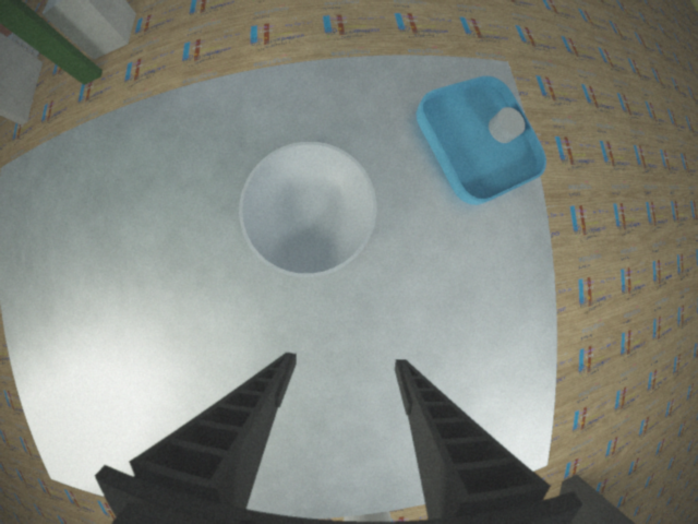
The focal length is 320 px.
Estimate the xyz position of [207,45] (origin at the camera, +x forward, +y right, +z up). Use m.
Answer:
(0.962, -0.552, 0.847)

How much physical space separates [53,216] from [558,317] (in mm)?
1388

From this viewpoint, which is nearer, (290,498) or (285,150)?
(285,150)

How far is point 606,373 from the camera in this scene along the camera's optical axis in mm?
1014

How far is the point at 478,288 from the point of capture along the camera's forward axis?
291 mm

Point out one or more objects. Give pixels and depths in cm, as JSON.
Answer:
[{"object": "bowl", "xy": [308, 209], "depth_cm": 28.1}, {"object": "tray", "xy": [474, 141], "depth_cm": 28.9}, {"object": "cap", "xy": [506, 124], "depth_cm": 26.7}]

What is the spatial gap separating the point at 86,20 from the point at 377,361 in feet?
5.118

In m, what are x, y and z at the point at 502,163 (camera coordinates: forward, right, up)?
(0.290, 0.157, 0.101)

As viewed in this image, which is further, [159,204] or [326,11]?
[326,11]

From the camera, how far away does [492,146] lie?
29.0cm

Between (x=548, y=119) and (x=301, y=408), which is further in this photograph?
(x=548, y=119)

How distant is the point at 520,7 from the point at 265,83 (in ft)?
5.101

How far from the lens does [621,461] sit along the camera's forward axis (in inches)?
40.20

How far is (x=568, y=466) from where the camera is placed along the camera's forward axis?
1.005 metres

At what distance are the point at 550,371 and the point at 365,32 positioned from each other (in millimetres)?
1217

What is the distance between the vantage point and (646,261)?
40.50 inches

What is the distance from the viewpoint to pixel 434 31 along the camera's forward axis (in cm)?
99.7

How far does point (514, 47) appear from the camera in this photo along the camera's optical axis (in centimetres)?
101.1
